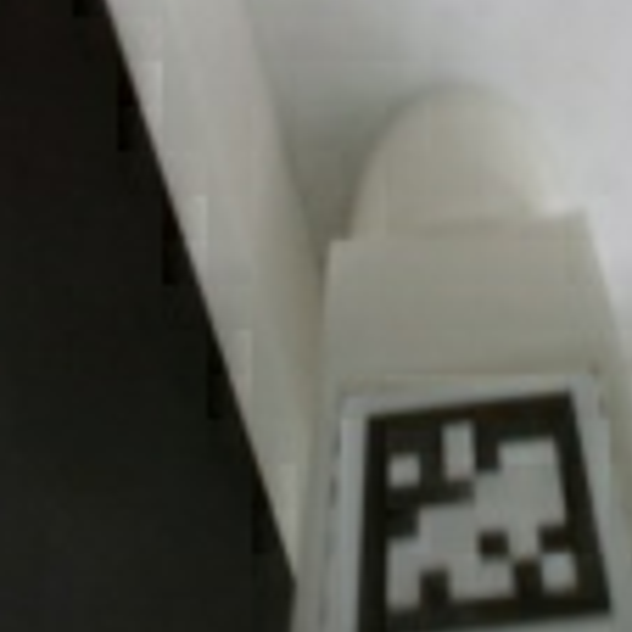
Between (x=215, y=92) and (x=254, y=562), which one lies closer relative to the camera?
(x=215, y=92)

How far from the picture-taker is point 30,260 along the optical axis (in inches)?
5.68

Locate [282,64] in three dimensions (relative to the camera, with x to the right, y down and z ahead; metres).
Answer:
(-0.004, -0.019, 0.123)

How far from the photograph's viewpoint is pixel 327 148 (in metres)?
0.123

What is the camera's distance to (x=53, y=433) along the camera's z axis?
15.2 centimetres

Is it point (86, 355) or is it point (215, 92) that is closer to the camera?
point (215, 92)

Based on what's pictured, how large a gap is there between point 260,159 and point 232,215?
0.011 meters

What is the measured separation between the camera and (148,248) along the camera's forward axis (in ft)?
0.465

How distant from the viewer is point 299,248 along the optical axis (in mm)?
119

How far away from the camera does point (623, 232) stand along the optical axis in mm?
130

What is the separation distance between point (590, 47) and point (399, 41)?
1.08 inches

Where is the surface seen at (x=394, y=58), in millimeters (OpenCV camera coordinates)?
(11, -21, 127)

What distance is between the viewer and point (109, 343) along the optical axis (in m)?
0.146

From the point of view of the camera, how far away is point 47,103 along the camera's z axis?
138 mm

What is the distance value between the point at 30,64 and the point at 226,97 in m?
0.045

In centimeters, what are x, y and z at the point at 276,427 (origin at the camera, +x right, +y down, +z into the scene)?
(-0.5, 0.8, 10.9)

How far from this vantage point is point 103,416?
0.150 m

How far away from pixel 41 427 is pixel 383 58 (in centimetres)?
6.7

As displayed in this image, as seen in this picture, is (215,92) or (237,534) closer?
(215,92)
